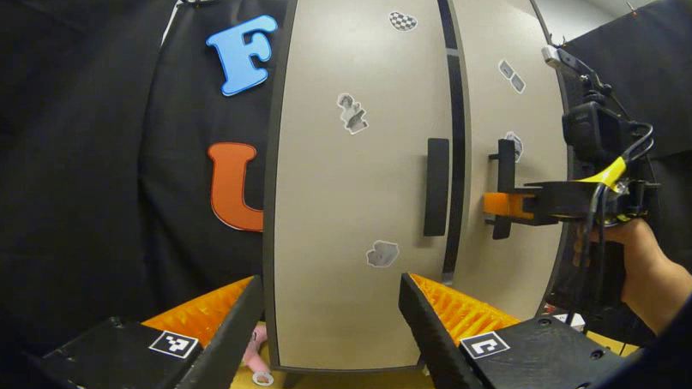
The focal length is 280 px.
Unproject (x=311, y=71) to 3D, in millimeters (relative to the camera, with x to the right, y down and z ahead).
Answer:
(-46, -184, 328)

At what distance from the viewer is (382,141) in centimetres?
34.0

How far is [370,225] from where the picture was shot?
0.349 m

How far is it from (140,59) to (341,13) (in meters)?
0.658

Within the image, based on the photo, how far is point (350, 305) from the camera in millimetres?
359

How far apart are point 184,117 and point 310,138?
602 millimetres

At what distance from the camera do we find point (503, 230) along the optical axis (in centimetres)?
29.6

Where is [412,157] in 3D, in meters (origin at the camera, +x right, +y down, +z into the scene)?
(0.087, -0.053, 0.344)

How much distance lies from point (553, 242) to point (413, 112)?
1.099 feet

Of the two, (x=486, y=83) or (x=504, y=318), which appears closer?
(x=504, y=318)

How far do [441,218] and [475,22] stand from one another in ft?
1.148

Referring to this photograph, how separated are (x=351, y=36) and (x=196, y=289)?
2.763ft

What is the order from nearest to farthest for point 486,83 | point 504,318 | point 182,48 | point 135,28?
point 504,318 < point 486,83 < point 135,28 < point 182,48

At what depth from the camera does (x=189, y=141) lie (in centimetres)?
70.8

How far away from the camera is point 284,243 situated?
345 mm

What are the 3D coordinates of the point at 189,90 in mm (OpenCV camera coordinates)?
(-493, -356, 700)

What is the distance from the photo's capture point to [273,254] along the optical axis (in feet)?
1.135

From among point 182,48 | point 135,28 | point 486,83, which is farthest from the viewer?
point 182,48

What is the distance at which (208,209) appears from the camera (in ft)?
2.393

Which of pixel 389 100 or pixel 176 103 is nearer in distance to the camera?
pixel 389 100

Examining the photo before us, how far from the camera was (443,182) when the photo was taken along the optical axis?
331mm

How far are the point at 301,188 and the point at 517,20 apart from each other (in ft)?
1.615

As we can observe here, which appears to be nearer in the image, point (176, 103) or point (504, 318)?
point (504, 318)
